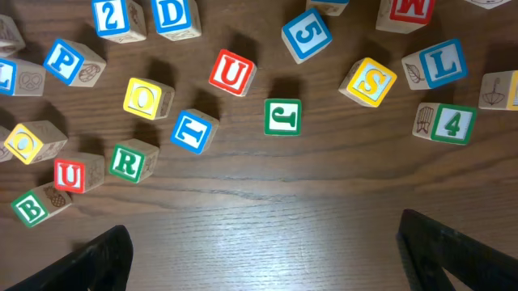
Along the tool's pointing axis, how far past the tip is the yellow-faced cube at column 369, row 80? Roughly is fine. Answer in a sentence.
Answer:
In the gripper's forward direction, the gap from the tips to the yellow-faced cube at column 369, row 80 measures 14 centimetres.
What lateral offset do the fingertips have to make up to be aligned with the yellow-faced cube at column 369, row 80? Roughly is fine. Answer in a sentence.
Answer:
The arm's lateral step to align the jaws with the yellow-faced cube at column 369, row 80 is 9 centimetres to the right.
